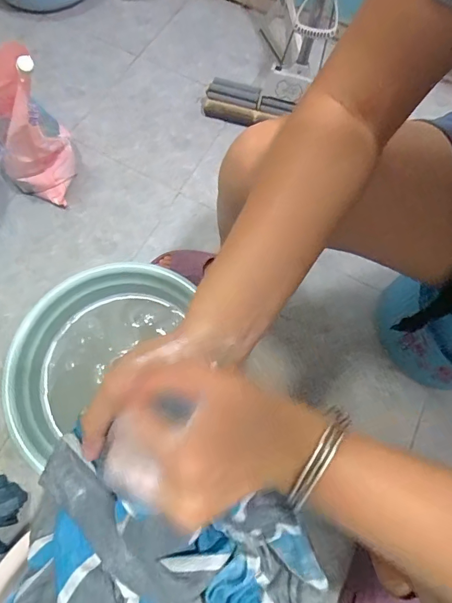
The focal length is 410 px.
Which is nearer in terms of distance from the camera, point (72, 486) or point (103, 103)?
point (72, 486)

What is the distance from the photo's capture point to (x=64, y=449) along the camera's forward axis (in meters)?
0.51

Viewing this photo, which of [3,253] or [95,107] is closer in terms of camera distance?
[3,253]

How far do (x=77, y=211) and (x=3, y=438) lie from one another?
0.44 meters

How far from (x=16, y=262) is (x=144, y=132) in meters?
0.41

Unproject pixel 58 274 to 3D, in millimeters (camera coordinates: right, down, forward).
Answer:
(-330, -60, 783)

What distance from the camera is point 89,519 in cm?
47.2

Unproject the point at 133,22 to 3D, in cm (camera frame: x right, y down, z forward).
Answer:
(-26.1, -79.1, 104.4)

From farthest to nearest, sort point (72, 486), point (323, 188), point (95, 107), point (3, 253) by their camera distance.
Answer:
point (95, 107) > point (3, 253) > point (72, 486) > point (323, 188)

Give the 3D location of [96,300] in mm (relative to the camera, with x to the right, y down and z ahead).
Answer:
(-225, -7, 697)

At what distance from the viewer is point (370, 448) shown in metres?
0.24

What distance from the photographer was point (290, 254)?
0.28 meters

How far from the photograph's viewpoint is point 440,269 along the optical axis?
0.47 meters

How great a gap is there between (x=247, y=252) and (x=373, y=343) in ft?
1.94

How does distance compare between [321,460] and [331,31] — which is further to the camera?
[331,31]

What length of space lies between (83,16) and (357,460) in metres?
1.28

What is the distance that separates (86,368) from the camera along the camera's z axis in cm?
69.2

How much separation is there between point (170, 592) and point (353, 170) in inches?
17.10

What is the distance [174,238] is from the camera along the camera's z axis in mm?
822

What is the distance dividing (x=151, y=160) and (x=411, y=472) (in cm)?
81.6

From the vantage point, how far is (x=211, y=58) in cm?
97.5

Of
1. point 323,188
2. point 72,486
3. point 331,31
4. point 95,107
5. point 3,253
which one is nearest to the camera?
point 323,188

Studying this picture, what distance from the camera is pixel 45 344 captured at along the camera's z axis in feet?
2.13
